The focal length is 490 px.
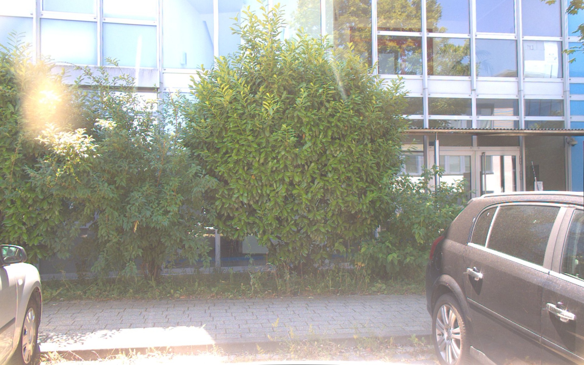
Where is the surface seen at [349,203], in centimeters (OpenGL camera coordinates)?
(73, -32, -690)

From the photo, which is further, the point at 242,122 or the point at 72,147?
the point at 242,122

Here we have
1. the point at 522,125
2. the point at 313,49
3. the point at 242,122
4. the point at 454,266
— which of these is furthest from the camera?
the point at 522,125

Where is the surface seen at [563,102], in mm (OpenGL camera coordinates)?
(6572, 1814, -12088)

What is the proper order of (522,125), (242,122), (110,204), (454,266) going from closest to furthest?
1. (454,266)
2. (110,204)
3. (242,122)
4. (522,125)

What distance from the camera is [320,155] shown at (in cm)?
683

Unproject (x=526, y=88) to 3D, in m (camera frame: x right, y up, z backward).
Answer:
(5.52, 2.08, -11.81)

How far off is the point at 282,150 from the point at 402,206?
8.06 ft

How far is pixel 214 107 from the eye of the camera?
6.86 m

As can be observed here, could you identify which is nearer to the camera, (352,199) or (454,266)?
(454,266)

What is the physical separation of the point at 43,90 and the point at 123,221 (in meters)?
2.01

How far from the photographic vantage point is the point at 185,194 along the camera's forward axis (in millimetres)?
6550

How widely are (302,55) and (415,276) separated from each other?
149 inches

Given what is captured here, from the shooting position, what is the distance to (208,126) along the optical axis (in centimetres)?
670

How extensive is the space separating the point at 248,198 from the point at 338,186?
4.13 feet

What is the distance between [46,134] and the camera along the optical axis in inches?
213

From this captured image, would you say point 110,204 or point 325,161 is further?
point 325,161

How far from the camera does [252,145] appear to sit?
6.48 metres

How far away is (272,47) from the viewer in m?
6.68

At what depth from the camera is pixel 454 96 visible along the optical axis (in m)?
11.6

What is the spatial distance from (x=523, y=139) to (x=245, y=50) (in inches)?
382

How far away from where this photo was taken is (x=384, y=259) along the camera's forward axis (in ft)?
22.9

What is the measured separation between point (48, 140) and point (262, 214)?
2836 mm
